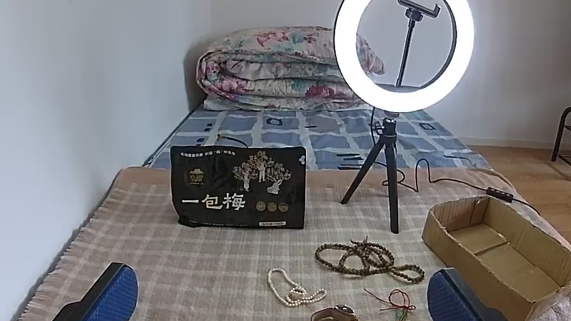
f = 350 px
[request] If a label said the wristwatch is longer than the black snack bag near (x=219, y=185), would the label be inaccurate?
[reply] yes
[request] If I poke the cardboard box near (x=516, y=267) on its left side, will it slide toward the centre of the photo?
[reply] no
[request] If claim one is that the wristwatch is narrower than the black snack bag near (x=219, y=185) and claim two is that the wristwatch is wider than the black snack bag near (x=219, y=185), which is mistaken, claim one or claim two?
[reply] claim two
